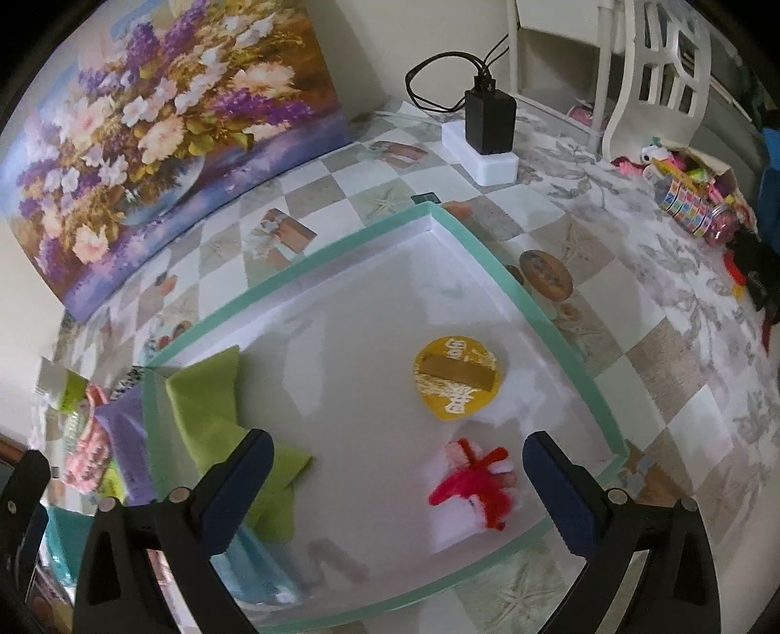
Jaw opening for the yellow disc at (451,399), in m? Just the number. 0.049
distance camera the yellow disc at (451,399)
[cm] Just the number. 16.5
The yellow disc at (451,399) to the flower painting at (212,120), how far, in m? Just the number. 0.433
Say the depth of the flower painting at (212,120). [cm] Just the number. 25.5
